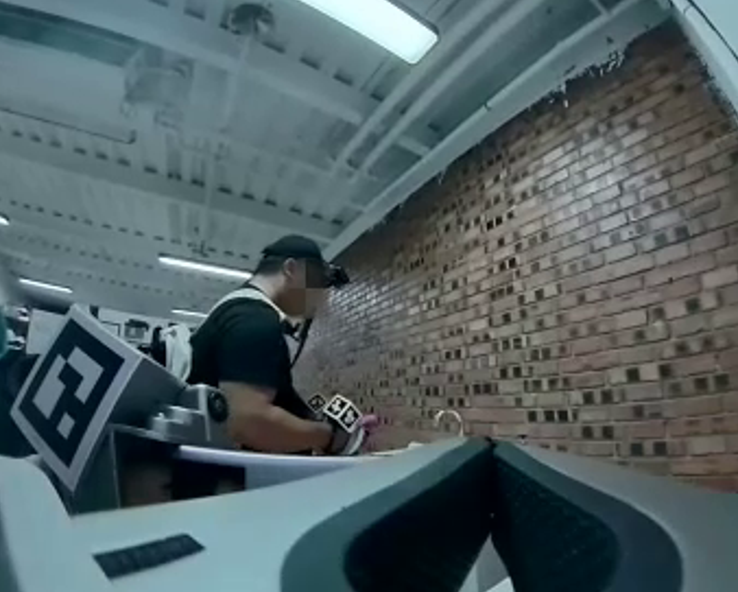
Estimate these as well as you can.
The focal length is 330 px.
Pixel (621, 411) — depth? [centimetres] 80.5 cm
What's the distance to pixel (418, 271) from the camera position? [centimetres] 204.7 cm
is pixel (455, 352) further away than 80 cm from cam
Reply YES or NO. YES
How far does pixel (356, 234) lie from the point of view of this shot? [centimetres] 312.8 cm
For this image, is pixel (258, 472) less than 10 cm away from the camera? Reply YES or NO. NO
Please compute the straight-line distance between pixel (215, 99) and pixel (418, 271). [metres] 1.875 m
